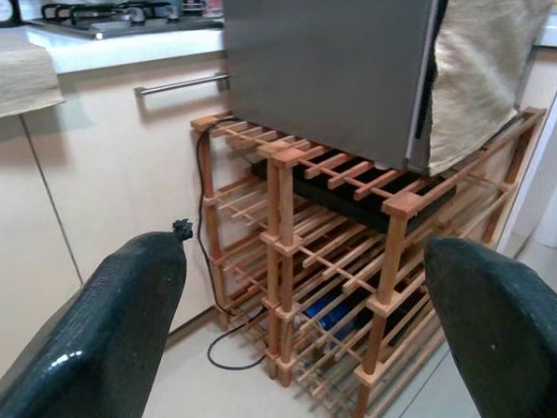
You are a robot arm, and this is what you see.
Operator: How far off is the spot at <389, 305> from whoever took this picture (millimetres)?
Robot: 595 millimetres.
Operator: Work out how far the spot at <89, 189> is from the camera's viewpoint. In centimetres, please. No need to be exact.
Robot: 67 centimetres.
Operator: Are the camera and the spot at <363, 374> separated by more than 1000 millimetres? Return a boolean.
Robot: False
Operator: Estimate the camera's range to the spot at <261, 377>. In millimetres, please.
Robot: 948 millimetres.
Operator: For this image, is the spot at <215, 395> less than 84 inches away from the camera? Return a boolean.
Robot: True
